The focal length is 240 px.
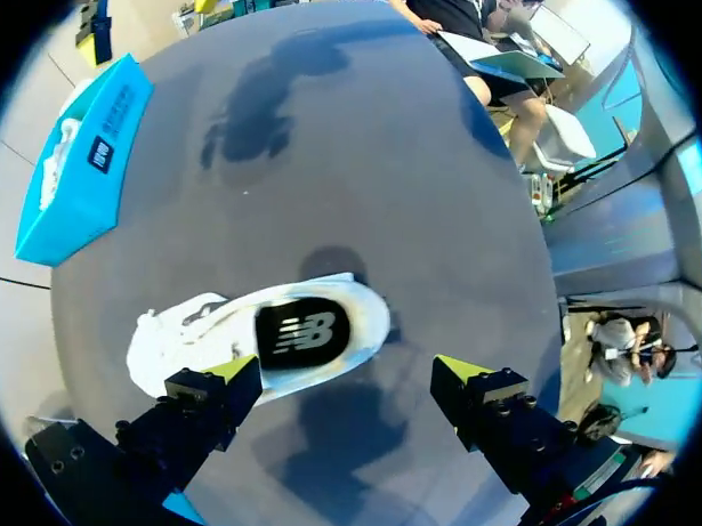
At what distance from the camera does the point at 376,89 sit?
12.01 inches

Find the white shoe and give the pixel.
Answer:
(257,338)

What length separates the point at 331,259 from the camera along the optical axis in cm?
25.4

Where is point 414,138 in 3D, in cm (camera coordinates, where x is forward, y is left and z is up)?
(29.0, -8.7, 17.0)

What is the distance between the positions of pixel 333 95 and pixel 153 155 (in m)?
0.306

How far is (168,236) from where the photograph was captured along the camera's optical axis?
245mm

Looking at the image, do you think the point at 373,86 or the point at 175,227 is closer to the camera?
the point at 175,227

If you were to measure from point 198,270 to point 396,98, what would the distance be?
0.366 metres

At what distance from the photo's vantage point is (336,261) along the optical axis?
0.832ft

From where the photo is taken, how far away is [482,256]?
0.876ft

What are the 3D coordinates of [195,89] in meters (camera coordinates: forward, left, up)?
(0.293, 0.289, 0.329)

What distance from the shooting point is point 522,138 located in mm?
843

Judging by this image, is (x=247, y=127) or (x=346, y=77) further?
(x=346, y=77)

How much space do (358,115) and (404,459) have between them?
45.3 cm

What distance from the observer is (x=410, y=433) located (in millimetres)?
225

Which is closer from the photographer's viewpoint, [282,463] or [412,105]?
[282,463]

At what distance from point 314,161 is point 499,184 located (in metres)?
0.259

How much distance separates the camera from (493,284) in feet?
0.859
